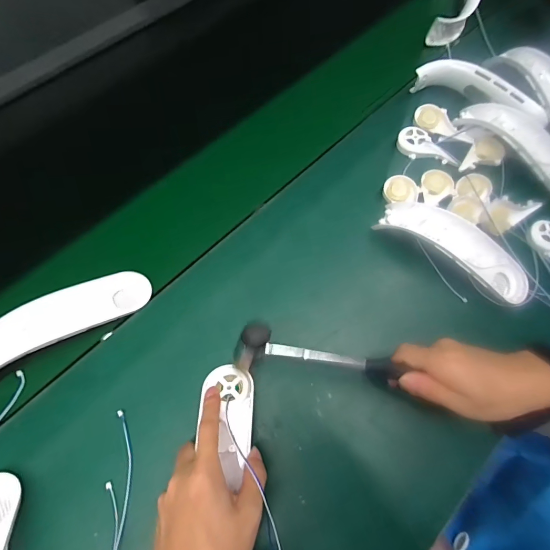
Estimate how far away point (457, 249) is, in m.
0.393
